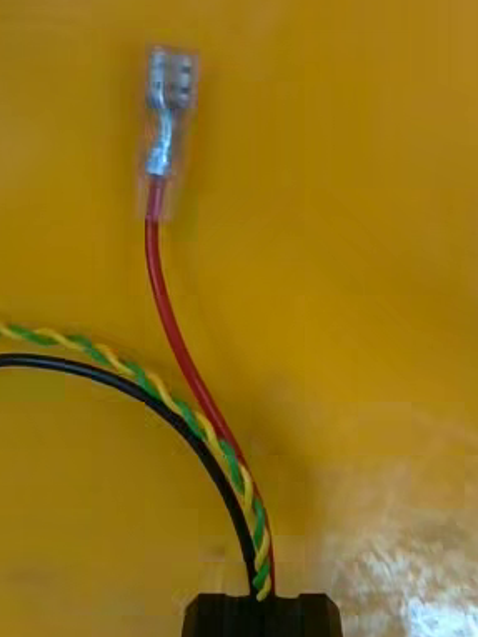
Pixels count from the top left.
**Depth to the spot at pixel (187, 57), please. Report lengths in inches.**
Somewhere near 3.5 inches.

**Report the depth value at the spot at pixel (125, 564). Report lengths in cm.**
I'd say 12.2 centimetres.

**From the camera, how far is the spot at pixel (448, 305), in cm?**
9.8 centimetres or so.

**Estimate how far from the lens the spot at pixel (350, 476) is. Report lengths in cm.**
I'd say 11.0 centimetres.

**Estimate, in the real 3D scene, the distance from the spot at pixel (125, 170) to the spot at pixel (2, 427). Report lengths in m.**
Roughly 0.050 metres.

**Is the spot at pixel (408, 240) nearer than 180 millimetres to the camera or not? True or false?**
True.

